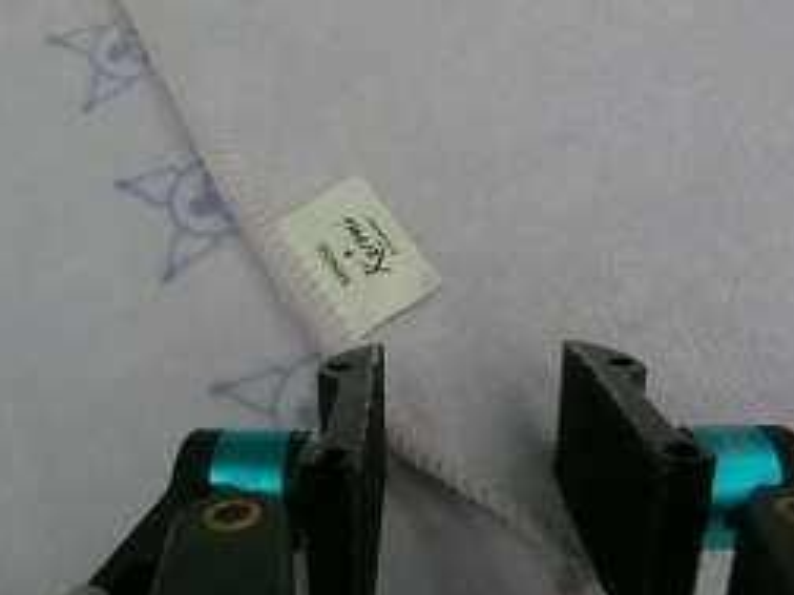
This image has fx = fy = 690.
**Question:** For a two-finger grasp, how wide is the white label at [345, 234], in inches? Just the number.
**Answer:** 0.9

**Question:** What's the distance to the cloth at [745, 193] from the camera position, in inches? Just the number.
**Answer:** 6.3

